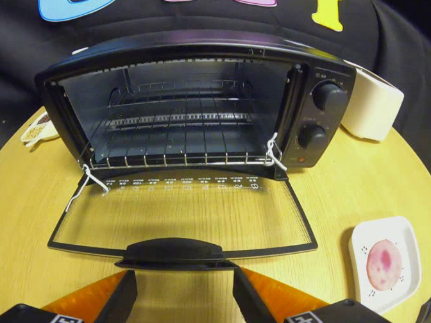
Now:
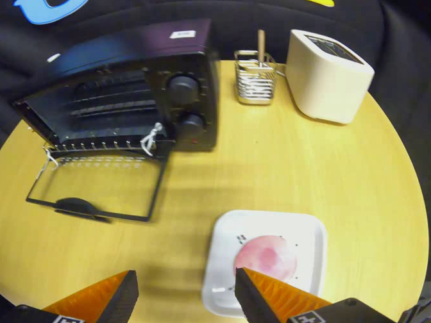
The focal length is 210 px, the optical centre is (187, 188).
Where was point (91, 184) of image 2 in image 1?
[162, 216]
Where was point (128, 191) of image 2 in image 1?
[232, 223]
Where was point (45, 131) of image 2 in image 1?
[77, 139]
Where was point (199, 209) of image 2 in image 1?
[321, 232]
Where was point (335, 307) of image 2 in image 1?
on the gripper
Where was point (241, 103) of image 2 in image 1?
hidden
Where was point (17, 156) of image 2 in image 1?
[12, 180]
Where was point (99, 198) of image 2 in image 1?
[189, 238]
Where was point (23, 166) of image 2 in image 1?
[24, 194]
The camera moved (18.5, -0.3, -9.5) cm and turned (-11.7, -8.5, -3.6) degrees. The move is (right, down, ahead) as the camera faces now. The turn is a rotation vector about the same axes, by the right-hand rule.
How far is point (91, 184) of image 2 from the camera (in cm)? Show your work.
Match in image 1: (162, 216)
Lens distortion: too large to triangulate
Depth by eye ≈ 35.6 cm
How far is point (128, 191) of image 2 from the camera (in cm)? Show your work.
Match in image 1: (232, 223)
Lens distortion: too large to triangulate
Depth by eye ≈ 33.5 cm
